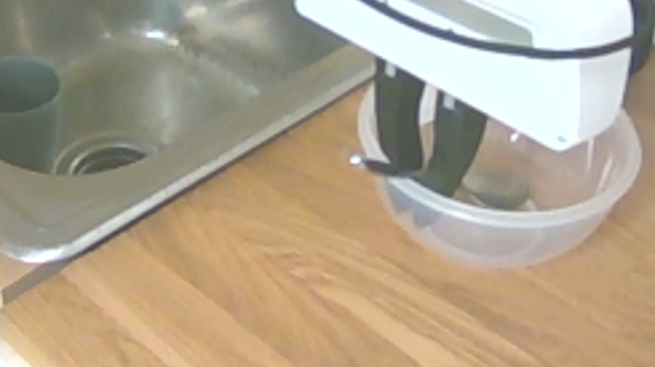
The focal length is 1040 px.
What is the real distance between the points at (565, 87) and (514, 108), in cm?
3.6
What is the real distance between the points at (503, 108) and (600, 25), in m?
0.063
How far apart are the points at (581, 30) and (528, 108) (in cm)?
5.1
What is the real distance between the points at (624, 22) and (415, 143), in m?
0.152
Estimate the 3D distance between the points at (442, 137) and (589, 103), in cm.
9.7
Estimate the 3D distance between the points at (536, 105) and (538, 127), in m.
0.010
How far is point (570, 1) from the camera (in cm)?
44.9
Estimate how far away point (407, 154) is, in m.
0.587
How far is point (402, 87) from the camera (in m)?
0.562
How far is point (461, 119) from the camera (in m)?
0.534
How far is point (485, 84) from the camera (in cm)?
50.2
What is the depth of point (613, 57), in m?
0.463
